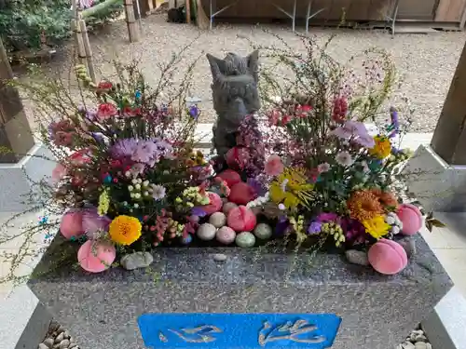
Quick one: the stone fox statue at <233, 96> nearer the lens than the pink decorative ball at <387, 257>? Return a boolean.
False
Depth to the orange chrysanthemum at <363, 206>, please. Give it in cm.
147.1 cm
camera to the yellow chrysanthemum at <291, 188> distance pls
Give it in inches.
59.1 in
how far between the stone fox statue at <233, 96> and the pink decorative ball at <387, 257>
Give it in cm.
62.7 cm
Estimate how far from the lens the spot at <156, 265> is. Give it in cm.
148.1 cm
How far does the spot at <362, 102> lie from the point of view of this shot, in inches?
60.6 in
